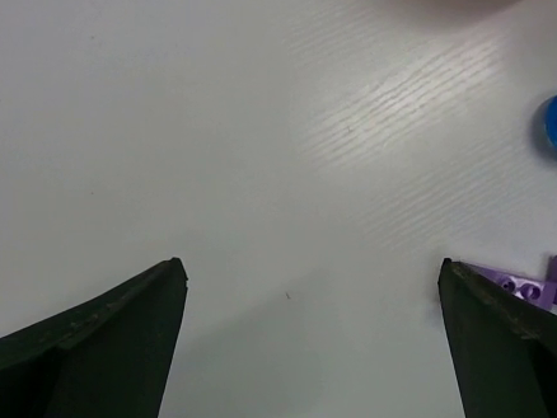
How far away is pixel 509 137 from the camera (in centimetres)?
31.0

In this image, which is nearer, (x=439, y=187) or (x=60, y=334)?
(x=60, y=334)

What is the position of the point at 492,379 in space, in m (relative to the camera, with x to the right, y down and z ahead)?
(0.044, 0.035, 0.097)

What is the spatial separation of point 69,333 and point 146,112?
234mm

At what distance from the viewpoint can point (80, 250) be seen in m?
0.313

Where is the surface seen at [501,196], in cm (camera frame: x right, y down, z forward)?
(14.5, -0.8, 31.1)

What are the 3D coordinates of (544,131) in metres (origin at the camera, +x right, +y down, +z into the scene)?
(0.175, -0.051, 0.309)

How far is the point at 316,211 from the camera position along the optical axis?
1.023ft

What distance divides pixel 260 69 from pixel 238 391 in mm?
201

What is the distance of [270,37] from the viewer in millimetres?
309

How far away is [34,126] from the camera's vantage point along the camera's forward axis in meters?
0.312

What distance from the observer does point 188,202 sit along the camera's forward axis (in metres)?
0.312

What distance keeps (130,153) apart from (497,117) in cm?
23.2

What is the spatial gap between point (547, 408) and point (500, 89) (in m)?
0.280

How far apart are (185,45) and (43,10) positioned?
0.084 metres

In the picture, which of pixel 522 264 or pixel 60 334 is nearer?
pixel 60 334

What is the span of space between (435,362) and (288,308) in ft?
0.337

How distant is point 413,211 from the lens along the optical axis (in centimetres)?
31.1

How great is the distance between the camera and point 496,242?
1.022 ft

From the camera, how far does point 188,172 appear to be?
312 mm
